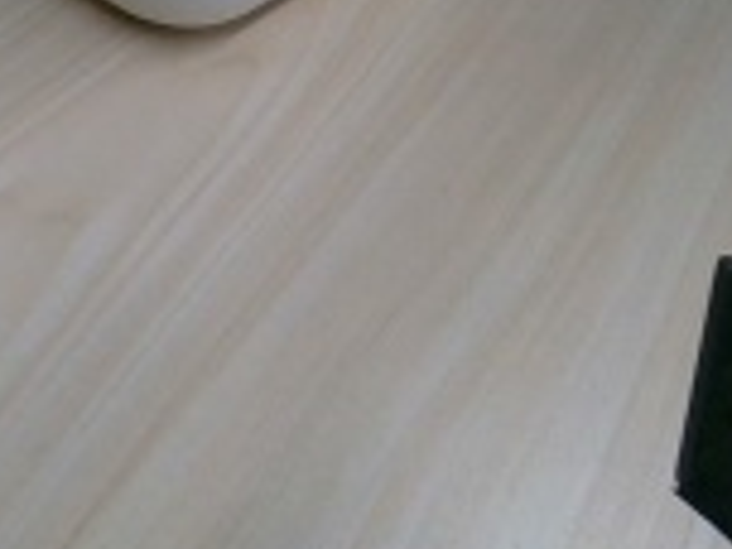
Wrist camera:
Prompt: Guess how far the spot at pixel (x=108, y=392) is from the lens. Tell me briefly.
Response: It's roughly 8.7 inches from the lens.

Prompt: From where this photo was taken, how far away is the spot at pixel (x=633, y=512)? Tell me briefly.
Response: Its depth is about 9.8 inches.

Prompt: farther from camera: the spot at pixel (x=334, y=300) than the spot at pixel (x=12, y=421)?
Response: yes

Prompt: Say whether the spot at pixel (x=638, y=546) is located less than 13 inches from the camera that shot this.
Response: yes

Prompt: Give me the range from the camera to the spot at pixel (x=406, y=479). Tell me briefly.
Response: Maybe 9.2 inches.

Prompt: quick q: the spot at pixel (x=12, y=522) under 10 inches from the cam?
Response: yes

